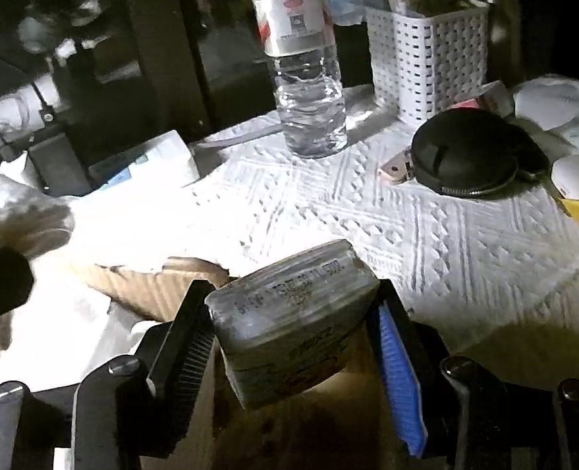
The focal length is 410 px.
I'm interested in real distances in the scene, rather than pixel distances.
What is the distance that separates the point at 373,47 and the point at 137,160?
0.27m

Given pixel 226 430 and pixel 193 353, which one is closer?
pixel 193 353

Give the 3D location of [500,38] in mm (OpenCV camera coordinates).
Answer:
(228, -203, 354)

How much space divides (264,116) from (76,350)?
0.33 metres

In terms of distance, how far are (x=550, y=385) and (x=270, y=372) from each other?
165mm

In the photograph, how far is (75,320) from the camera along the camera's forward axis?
0.19 m

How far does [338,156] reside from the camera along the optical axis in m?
0.36

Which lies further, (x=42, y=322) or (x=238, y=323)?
(x=42, y=322)

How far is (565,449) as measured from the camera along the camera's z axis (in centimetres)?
5.3

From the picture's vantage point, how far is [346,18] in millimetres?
394

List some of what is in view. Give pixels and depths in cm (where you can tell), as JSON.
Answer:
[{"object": "small wipes pack", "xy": [290, 325], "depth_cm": 10.3}, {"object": "white cloth", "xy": [396, 226], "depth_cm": 28.8}, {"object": "swabs", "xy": [0, 226], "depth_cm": 10.0}, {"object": "black round pouch", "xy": [468, 154], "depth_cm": 27.2}, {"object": "water bottle", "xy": [297, 35]}, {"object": "white perforated basket", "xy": [429, 55], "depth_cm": 31.7}]

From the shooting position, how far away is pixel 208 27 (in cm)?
39.8

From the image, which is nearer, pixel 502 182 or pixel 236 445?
pixel 236 445

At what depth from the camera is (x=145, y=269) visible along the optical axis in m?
0.20

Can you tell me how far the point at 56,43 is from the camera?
1.150 feet

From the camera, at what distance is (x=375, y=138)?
378mm

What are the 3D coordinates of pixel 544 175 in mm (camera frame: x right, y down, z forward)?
(212, -43, 288)

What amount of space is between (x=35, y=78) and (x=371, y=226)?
1.255ft
